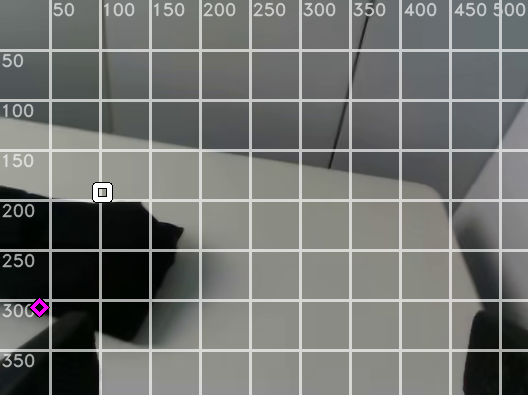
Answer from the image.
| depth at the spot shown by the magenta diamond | 36.7cm |
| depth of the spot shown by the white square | 48.2cm |
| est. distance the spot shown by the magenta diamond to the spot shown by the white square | 15.2cm |
